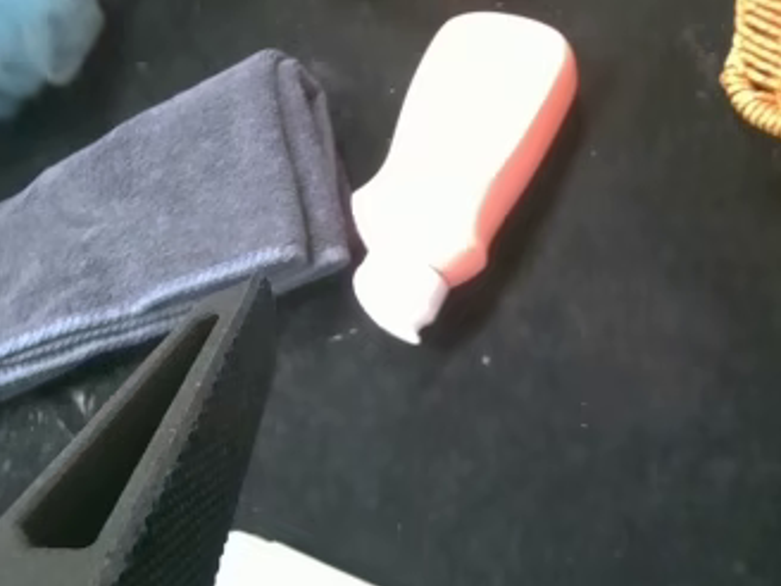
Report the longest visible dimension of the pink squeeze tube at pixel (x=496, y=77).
It's 11 cm long.
